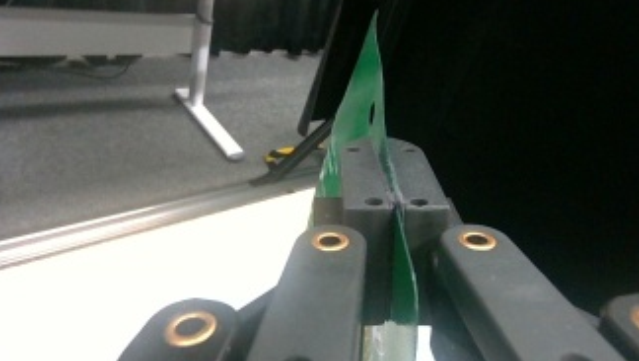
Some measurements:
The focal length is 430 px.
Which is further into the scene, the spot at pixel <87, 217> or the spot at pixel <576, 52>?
the spot at pixel <87, 217>
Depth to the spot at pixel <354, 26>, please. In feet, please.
4.3ft.
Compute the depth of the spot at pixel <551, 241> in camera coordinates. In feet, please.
Roughly 3.6ft from the viewpoint.
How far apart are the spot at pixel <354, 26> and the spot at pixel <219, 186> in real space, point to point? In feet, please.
About 2.3ft, straight-line.
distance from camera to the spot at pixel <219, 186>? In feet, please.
Approximately 4.9ft.
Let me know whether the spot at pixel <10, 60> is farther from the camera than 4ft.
yes
